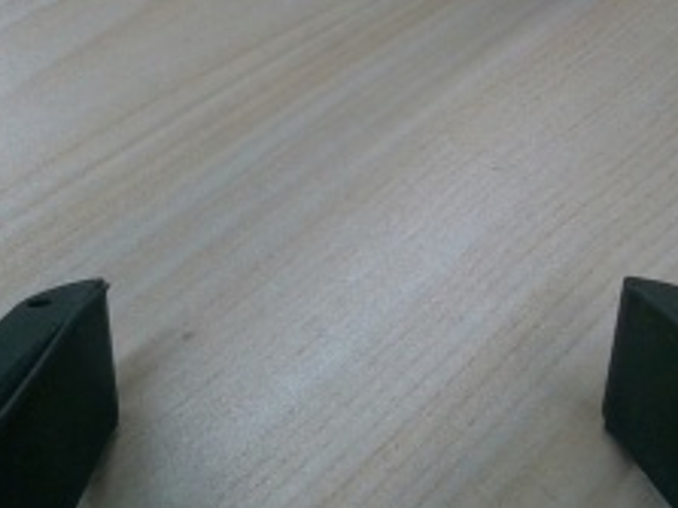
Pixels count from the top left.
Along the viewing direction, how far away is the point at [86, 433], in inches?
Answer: It's 3.1 in away.
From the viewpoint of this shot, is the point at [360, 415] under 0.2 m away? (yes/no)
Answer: yes
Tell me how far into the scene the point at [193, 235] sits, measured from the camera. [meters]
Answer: Maybe 0.120 m.
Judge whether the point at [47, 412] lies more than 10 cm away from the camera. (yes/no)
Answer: no
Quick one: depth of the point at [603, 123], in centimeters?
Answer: Maybe 13.9 cm.
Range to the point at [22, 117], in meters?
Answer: The point at [22, 117] sits about 0.132 m away.
